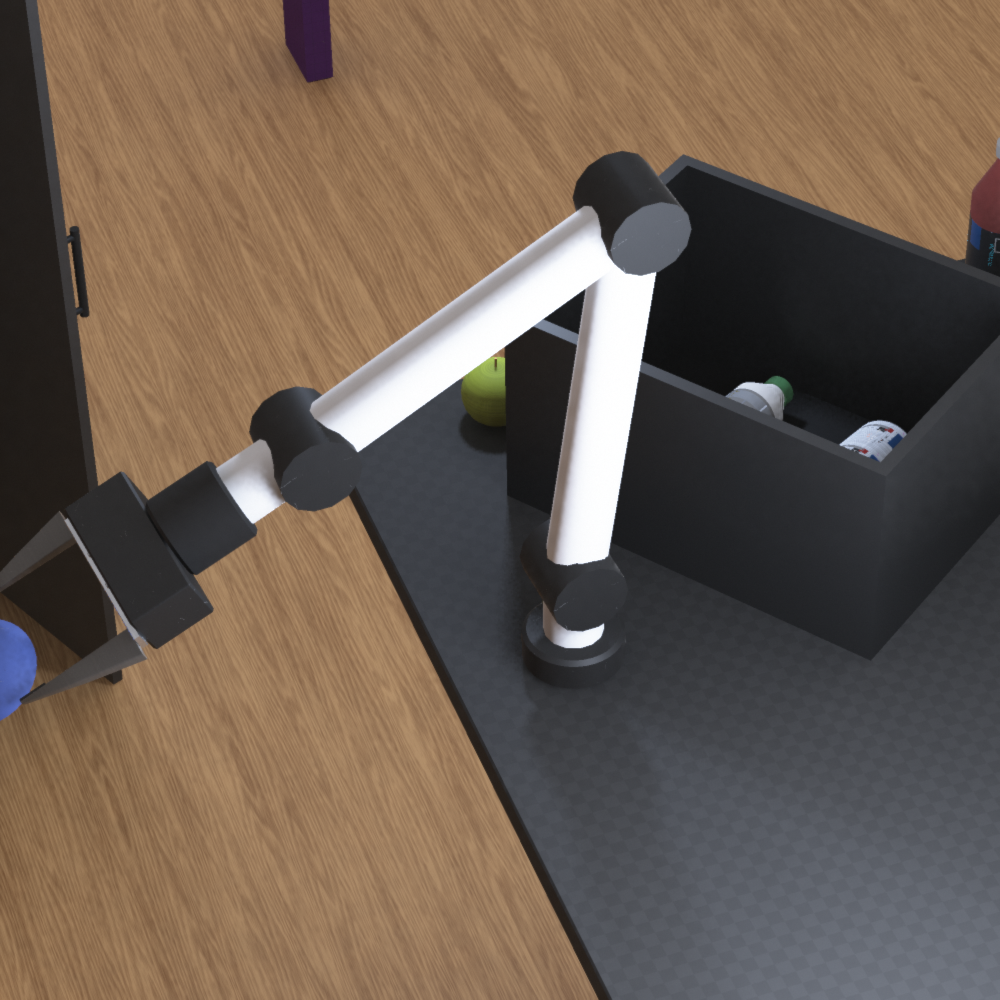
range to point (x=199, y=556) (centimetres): 270
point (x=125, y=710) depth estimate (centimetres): 404
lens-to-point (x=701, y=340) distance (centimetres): 331
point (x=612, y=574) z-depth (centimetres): 289
